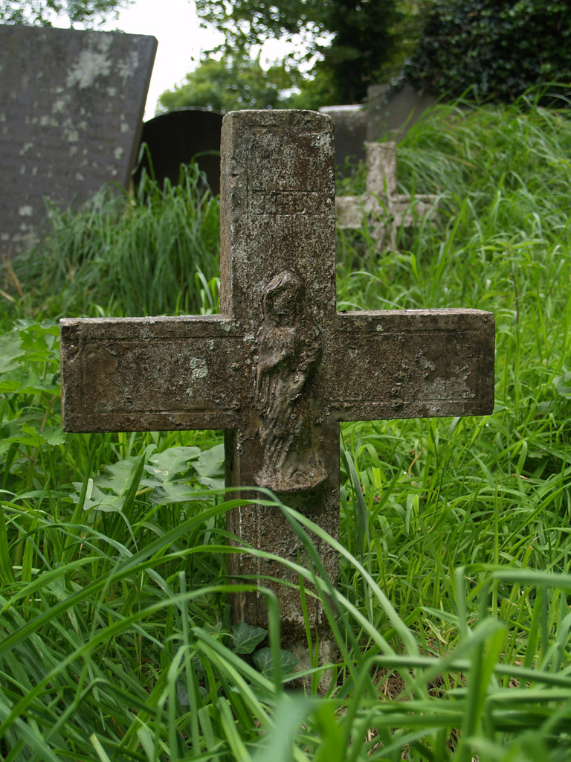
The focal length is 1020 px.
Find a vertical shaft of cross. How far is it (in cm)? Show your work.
Position in the image: (282, 336)
Opposite edges: (278, 115), (285, 637)
Size in pixels = √((285 - 278)² + (637 - 115)²) = 522 px
Physical size ≈ 61.0 cm
Depth = focal length · physical size / size in pixels = 1020 · 61.0 / 522 = 119.2 cm
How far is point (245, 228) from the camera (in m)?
1.181
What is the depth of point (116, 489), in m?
1.311
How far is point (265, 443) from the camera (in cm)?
120.9
